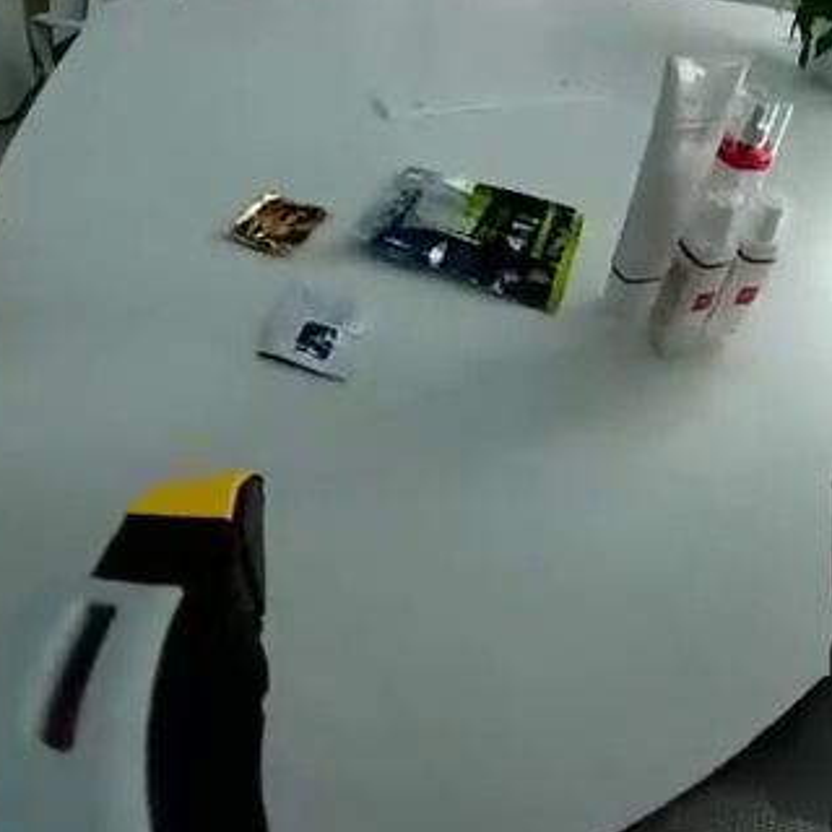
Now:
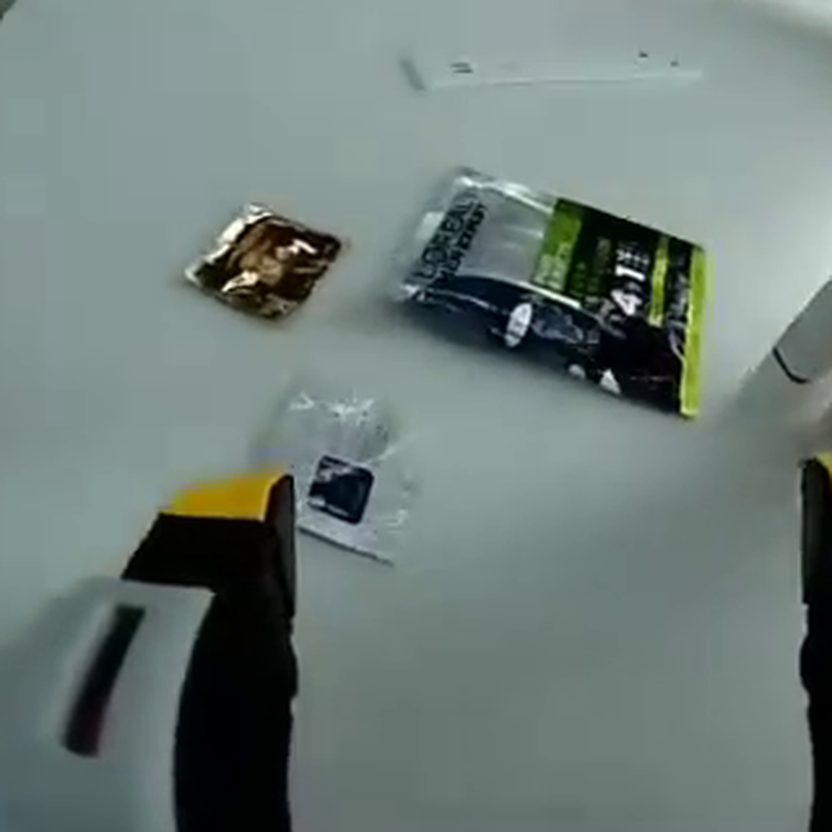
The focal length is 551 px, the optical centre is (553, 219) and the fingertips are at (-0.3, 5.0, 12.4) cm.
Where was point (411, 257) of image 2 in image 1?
[371, 219]
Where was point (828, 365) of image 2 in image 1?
[646, 266]
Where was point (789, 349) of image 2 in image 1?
[620, 261]
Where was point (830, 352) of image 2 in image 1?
[651, 259]
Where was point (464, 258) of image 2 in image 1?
[405, 218]
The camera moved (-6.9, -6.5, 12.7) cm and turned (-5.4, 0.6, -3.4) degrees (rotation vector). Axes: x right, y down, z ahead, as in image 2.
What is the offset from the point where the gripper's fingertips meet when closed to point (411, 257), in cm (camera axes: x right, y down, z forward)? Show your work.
Match in image 1: (371, 219)
Lens distortion: small
With the camera's turn undone = (371, 219) rotated by (5.4, -0.6, 3.4) degrees = (365, 156)
Shift in y = 156 - 257 = -101 px
Pixels from centre = 156 - 219 = -63 px
Depth = (focal length * move down - pixels from centre * move ahead) / shift = (551 * (-6.5) - (-63) * 12.7) / (-101) = (-3581.5 - (-800.1)) / (-101) = -2781.4 / (-101) = 27.5 cm
Right of the camera: about -7.3 cm
Down from the camera: about 2.0 cm
From the fingertips = (right, down, depth) - fingertips = (-7.3, 2.0, 27.5) - (-0.3, 5.0, 12.4) = (-7.0, -3.0, 15.1) cm
Between the fingers? no
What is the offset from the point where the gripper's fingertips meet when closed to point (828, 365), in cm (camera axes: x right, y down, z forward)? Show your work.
Match in image 1: (646, 266)
Lens distortion: too large to triangulate
Depth by eye: about 21.8 cm
Right of the camera: about 12.3 cm
Down from the camera: about 6.5 cm
From the fingertips = (right, down, depth) - fingertips = (12.3, 6.5, 21.8) - (-0.3, 5.0, 12.4) = (12.6, 1.5, 9.4) cm
Between the fingers? no
